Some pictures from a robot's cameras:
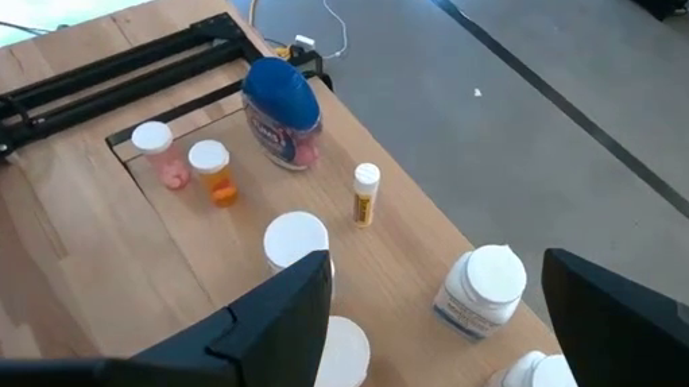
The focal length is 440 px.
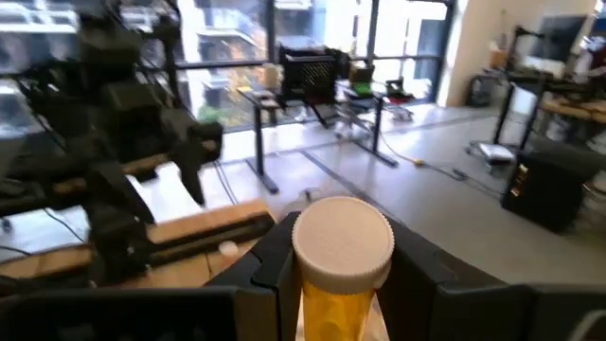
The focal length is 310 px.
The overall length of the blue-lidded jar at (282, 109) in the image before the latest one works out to 0.099 meters.
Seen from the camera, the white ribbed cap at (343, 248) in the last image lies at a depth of 0.076 meters.
